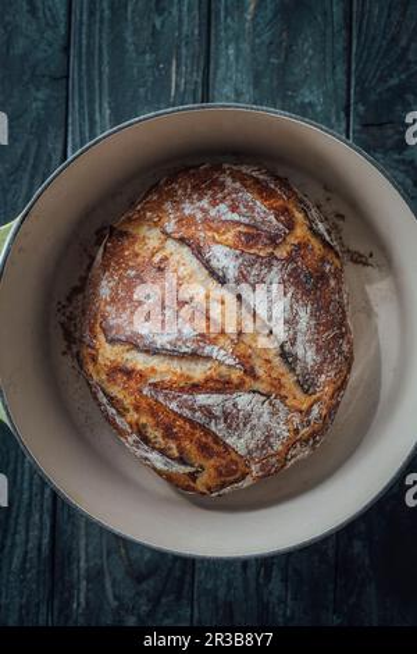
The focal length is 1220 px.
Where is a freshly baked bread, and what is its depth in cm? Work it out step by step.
Location: (217, 370)
Endpoints: (214, 493), (223, 164)
Size in pixels = sqrt((223 - 214)^2 + (493 - 164)^2) = 329 px
Real size: about 20.0 cm
Distance = focal length * real size / size in pixels = 1220 * 20.0 / 329 = 74.2 cm
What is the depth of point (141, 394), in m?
0.74
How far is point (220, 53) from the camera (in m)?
0.83
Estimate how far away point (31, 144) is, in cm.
83.4
